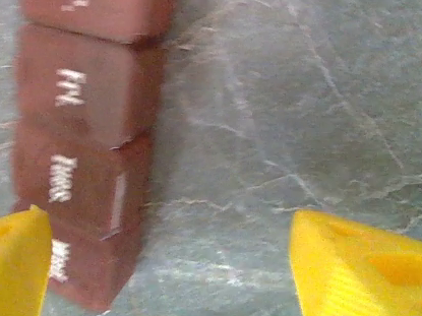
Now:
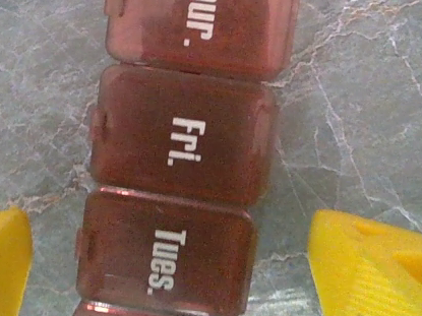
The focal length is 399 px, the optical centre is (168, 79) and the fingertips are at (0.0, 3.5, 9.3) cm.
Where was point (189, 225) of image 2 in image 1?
[78, 152]
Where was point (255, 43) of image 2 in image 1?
[118, 11]
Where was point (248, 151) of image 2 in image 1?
[118, 100]
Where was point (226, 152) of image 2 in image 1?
[102, 99]
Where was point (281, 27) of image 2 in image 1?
out of view
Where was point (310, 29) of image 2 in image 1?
out of view
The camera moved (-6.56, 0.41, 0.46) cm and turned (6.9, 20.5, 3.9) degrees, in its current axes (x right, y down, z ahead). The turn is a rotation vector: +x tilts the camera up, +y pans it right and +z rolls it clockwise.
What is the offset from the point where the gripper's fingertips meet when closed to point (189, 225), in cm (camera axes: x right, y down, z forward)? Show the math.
Same point in image 1: (78, 152)
Lens distortion: small
Without the rotation = (78, 152) rotated by (-6.9, -20.5, -3.9) degrees = (-91, 233)
Shift in x = -91 - 189 = -280 px
Pixels from centre = -91 - 168 = -259 px
Depth = (focal length * move right - pixels from centre * move ahead) / shift = (399 * (-6.56) - (-259) * 0.46) / (-280) = (-2617.44 - (-119.14)) / (-280) = -2498.3 / (-280) = 8.9 cm
Right of the camera = (x - centre x) * depth / focal length = (189 - 168) * 8.9 / 399 = 0.5 cm
Down from the camera = (y - centre y) * depth / focal length = (225 - 79) * 8.9 / 399 = 3.3 cm
Offset = (right, down, depth) - fingertips = (0.5, 3.3, 8.9) - (0.0, 3.5, 9.3) = (0.5, -0.2, -0.4) cm
If I closed now, would that point be between the fingertips? yes
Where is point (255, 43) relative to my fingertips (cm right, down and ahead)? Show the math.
Same point in image 1: (118, 11)
Lens distortion: small
Without the rotation = (118, 11) rotated by (-6.9, -20.5, -3.9) degrees = (-43, 64)
Shift in x = -43 - 255 = -298 px
Pixels from centre = -43 - 168 = -211 px
Depth = (focal length * move right - pixels from centre * move ahead) / shift = (399 * (-6.56) - (-211) * 0.46) / (-298) = (-2617.44 - (-97.06)) / (-298) = -2520.38 / (-298) = 8.5 cm
Right of the camera = (x - centre x) * depth / focal length = (255 - 168) * 8.5 / 399 = 1.9 cm
Down from the camera = (y - centre y) * depth / focal length = (43 - 79) * 8.5 / 399 = -0.8 cm
Offset = (right, down, depth) - fingertips = (1.9, -0.8, 8.5) - (0.0, 3.5, 9.3) = (1.9, -4.3, -0.8) cm
If I closed now, would that point be between the fingertips? no
